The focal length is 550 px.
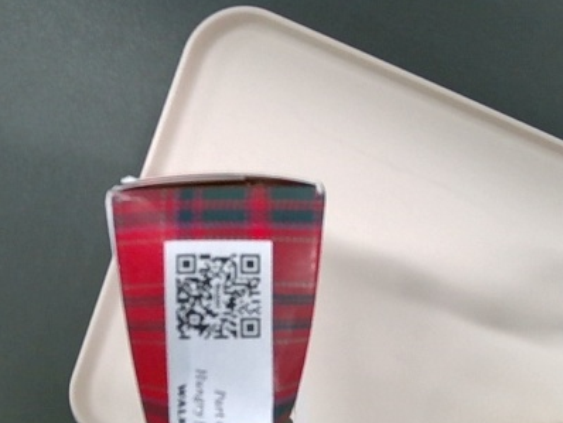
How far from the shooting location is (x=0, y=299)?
31.1 cm

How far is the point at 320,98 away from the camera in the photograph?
31.5cm

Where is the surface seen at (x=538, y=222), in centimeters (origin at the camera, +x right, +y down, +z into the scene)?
(15.4, 0.7, 33.1)

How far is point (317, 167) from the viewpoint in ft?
1.044

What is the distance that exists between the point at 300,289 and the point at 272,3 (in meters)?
0.246

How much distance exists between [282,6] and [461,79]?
109 millimetres

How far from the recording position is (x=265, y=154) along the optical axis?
315mm

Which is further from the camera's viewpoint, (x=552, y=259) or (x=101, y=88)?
(x=552, y=259)

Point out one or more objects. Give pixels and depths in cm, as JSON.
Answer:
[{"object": "red cookie box", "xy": [218, 343], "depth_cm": 9.5}]

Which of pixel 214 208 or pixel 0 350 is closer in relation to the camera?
pixel 214 208

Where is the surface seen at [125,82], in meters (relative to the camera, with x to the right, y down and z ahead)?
(-0.086, -0.070, 0.306)

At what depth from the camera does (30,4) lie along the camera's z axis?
0.299 metres

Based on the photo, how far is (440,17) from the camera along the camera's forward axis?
31.7 cm

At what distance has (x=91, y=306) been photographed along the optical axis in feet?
1.036

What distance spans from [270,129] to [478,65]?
12.4 cm

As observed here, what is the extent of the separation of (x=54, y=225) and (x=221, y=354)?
246 mm

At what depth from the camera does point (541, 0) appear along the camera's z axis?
32.1 centimetres

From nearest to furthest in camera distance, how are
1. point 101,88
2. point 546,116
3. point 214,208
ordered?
point 214,208, point 101,88, point 546,116
